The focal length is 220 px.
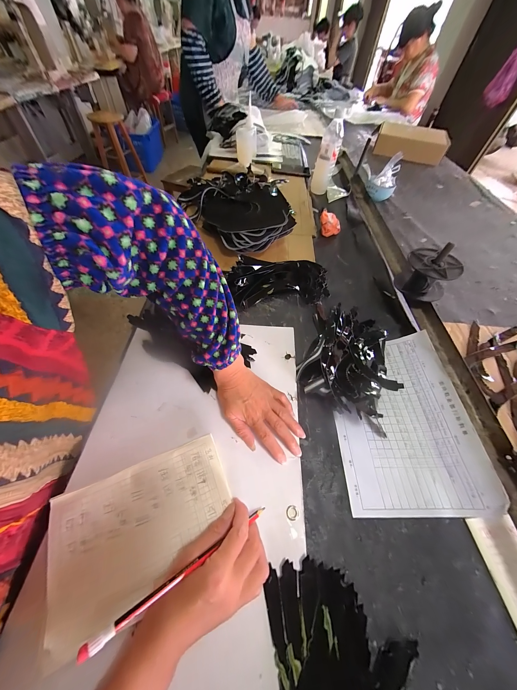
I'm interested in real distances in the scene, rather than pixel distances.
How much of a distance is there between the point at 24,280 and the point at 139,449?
0.868 feet

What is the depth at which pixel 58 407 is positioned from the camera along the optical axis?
0.276m

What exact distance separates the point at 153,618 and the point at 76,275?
1.015 ft

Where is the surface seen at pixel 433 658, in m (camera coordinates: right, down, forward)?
(0.186, 0.333, 0.239)

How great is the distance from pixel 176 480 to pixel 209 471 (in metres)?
0.045

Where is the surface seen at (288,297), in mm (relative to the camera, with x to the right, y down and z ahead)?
(72, -112, 532)

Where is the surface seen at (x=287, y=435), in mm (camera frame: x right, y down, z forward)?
(42, 133, 330)

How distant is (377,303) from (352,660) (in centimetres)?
55.6

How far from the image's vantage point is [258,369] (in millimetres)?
417

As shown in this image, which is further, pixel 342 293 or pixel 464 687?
pixel 342 293

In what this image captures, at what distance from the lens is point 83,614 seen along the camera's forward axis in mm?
231

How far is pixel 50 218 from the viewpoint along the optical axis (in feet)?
0.493

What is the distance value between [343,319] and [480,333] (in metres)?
0.311

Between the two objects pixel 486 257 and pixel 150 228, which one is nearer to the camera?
pixel 150 228

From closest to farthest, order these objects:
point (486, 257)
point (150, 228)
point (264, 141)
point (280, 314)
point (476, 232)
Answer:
point (150, 228) < point (280, 314) < point (486, 257) < point (476, 232) < point (264, 141)

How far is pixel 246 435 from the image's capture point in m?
0.336

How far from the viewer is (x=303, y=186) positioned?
88.2cm

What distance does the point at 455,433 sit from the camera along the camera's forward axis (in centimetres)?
34.0

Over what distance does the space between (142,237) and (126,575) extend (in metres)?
0.359

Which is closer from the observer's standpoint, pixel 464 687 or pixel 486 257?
pixel 464 687

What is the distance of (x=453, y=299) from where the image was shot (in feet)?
1.842

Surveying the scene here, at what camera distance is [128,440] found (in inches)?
13.26

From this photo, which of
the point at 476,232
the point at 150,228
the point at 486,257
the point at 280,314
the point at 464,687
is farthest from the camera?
the point at 476,232
